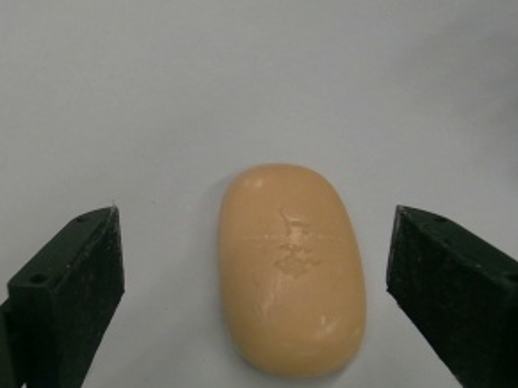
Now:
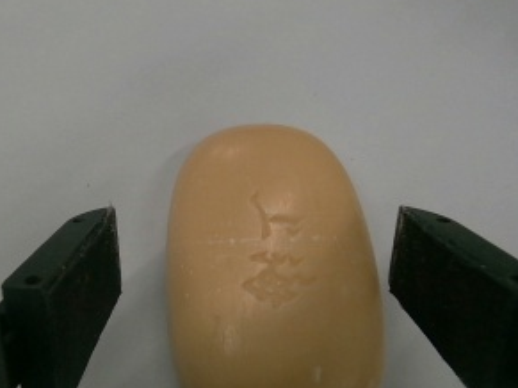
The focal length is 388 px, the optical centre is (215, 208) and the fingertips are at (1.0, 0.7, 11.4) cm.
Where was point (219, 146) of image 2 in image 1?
[253, 176]
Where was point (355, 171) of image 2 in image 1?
[347, 198]
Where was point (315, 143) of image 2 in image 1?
[319, 177]
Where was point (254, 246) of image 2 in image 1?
[281, 240]
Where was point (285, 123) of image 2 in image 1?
[296, 164]
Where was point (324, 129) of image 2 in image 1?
[325, 168]
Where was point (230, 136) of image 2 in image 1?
[260, 170]
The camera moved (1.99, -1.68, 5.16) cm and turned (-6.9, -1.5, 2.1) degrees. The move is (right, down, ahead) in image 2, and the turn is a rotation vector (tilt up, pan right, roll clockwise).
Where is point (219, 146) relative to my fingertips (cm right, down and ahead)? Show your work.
Same point in image 1: (253, 176)
Lens distortion: small
Corrected for the turn = (253, 176) rotated by (6.9, 1.5, -2.1) degrees = (262, 126)
Parallax in x = 262 - 219 = 43 px
Pixels from centre = 262 - 215 = 47 px
Depth = (focal length × move right - pixels from centre × move ahead) / parallax = (388 × 1.99 - 47 × 5.16) / 43 = (772.12 - 242.52) / 43 = 529.6 / 43 = 12.3 cm
Right of the camera = (x - centre x) × depth / focal length = (219 - 215) × 12.3 / 388 = 0.1 cm
Down from the camera = (y - centre y) × depth / focal length = (146 - 208) × 12.3 / 388 = -2.0 cm
From the fingertips = (right, down, depth) - fingertips = (0.1, -2.0, 12.3) - (1.0, 0.7, 11.4) = (-0.9, -2.7, 0.9) cm
Would closing now pinch that exact spot? no
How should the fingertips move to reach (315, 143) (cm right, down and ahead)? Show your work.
Same point in image 1: (319, 177)
Lens distortion: small
Corrected for the turn = (319, 177) rotated by (6.9, 1.5, -2.1) degrees = (330, 125)
Parallax in y = 125 - 143 = -18 px
Pixels from centre = 125 - 208 = -83 px
Depth = (focal length × move down - pixels from centre × move ahead) / parallax = (388 × (-1.68) - (-83) × 5.16) / (-18) = (-651.84 - (-428.28)) / (-18) = -223.56 / (-18) = 12.4 cm
Right of the camera = (x - centre x) × depth / focal length = (315 - 215) × 12.4 / 388 = 3.2 cm
Down from the camera = (y - centre y) × depth / focal length = (143 - 208) × 12.4 / 388 = -2.1 cm
From the fingertips = (right, down, depth) - fingertips = (3.2, -2.1, 12.4) - (1.0, 0.7, 11.4) = (2.2, -2.8, 1.0) cm
Would closing now pinch that exact spot? no
